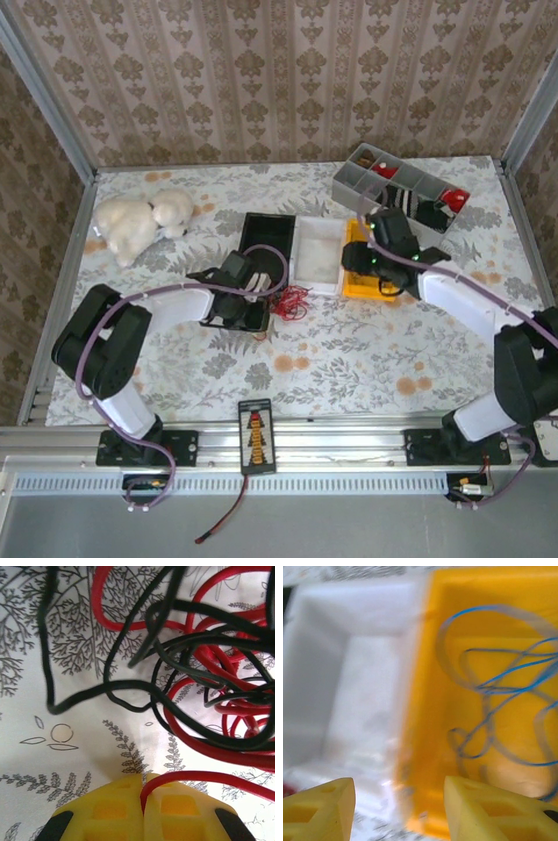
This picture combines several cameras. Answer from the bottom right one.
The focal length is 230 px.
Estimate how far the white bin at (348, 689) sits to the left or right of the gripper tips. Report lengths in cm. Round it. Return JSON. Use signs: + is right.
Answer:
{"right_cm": -5}
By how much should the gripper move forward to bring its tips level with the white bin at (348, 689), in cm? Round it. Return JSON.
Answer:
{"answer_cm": 16}
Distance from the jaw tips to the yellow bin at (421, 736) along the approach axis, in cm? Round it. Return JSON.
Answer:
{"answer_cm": 5}
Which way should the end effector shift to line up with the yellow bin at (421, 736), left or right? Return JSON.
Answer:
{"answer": "right"}
